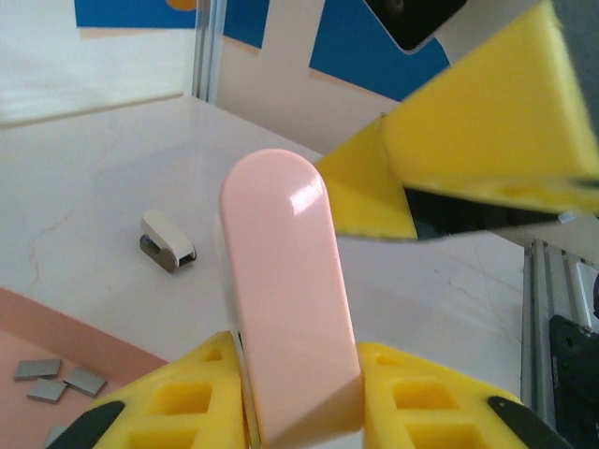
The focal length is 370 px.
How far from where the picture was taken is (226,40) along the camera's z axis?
766 millimetres

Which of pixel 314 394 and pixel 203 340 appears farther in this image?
pixel 203 340

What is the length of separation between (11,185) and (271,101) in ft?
1.611

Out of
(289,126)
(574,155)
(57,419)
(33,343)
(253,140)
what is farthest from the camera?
(289,126)

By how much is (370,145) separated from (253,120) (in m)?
0.693

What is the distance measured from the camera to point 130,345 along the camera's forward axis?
246 mm

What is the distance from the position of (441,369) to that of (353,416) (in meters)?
0.020

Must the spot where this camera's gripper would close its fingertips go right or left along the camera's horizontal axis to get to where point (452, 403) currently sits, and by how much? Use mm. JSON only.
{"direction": "right", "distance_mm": 26}

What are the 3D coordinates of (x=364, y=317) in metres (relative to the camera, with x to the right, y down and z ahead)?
(0.066, 0.096, 0.379)

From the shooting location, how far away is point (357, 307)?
1.273 ft

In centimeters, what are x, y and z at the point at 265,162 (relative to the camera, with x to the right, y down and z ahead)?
(-0.7, -1.2, 7.3)

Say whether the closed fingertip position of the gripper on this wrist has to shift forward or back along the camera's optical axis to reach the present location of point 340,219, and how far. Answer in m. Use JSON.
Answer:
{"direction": "forward", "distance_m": 0.058}

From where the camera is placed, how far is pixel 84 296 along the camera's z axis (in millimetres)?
320

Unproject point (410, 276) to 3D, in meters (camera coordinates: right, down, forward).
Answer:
(0.136, 0.065, 0.453)

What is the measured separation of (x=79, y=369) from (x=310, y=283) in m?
0.266

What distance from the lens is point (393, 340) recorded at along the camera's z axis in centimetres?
36.2

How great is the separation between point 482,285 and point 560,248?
0.246m

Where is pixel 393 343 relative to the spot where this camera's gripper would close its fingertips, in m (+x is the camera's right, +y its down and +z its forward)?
(0.090, 0.082, 0.265)

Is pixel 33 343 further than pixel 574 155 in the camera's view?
Yes

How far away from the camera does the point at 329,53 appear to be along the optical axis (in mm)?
673

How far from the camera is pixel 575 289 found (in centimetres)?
50.8

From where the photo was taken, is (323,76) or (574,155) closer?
(574,155)

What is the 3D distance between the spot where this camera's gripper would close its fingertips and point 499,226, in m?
0.102

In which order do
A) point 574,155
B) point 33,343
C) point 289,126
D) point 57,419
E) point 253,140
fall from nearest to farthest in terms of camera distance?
point 574,155
point 57,419
point 33,343
point 253,140
point 289,126

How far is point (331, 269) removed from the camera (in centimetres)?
7.4

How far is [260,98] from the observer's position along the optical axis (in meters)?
0.778

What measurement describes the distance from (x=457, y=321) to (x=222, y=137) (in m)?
0.479
